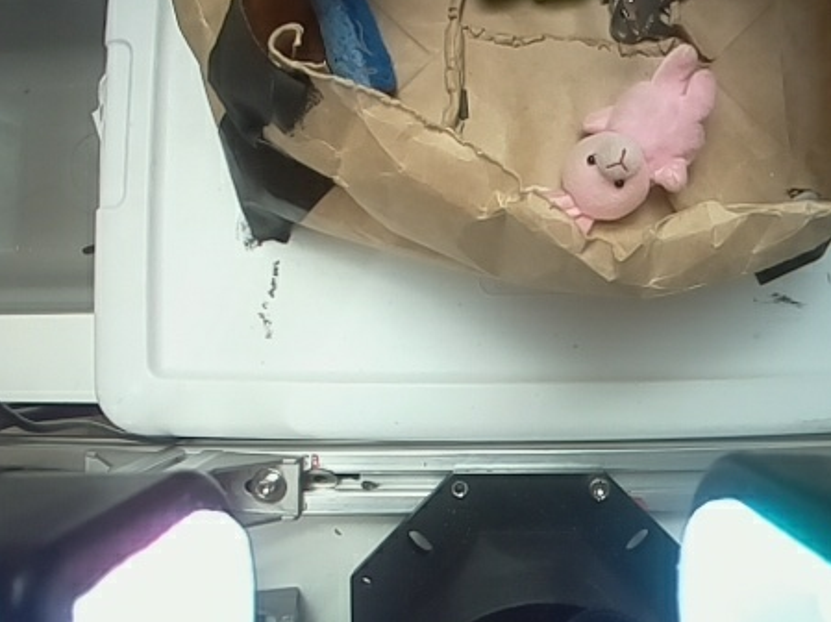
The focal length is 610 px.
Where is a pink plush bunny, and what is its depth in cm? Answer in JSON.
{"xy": [643, 143], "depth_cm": 25.2}
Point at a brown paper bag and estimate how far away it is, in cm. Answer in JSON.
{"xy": [815, 36], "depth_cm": 26.5}
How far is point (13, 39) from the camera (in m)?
0.35
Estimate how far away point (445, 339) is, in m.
0.28
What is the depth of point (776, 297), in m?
0.28
